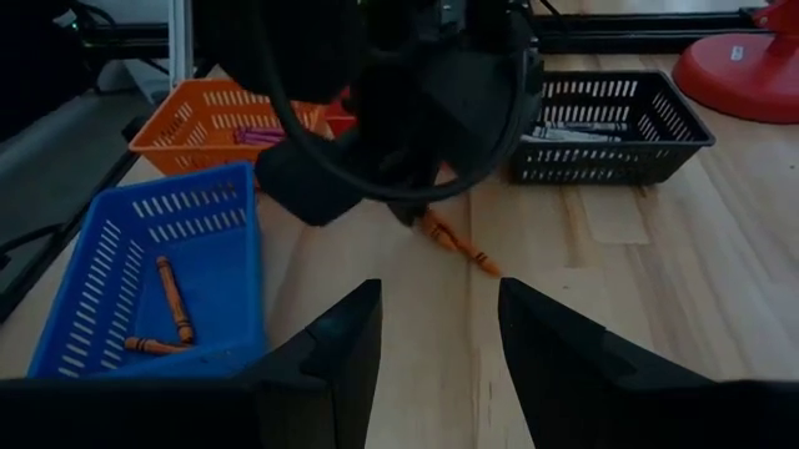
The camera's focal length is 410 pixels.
- For this image, determine the depth of the blue basket seen at x=164, y=287. Answer in a sentence.
- The camera is 29.1 centimetres from the blue basket seen at x=164, y=287.
- Left of the end effector or right of it, where's the blue basket seen at x=164, y=287? Answer in a sentence.
- That's left.
